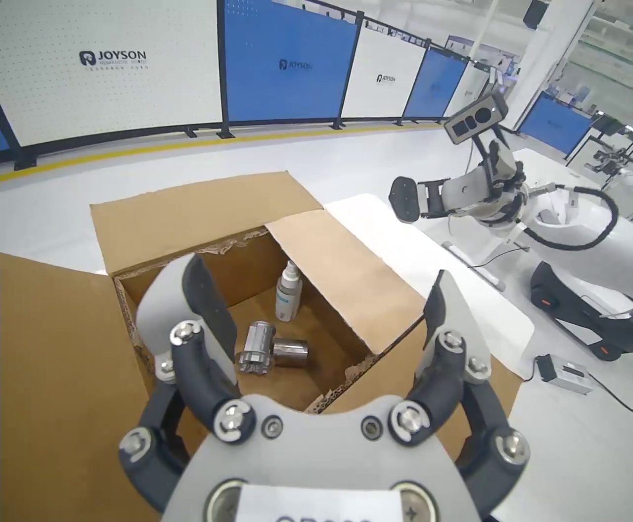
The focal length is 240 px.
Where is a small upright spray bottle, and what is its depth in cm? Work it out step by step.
Position in the image: (286, 297)
Edges: (276, 289), (301, 293)
Size in pixels = sqrt((301 - 276)^2 + (293 - 289)^2) = 25 px
True size: about 3.8 cm
Distance = focal length * true size / size in pixels = 240 * 3.8 / 25 = 36.5 cm
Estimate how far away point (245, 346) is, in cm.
33.4
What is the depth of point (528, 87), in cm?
488.1
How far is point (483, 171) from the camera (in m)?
0.25
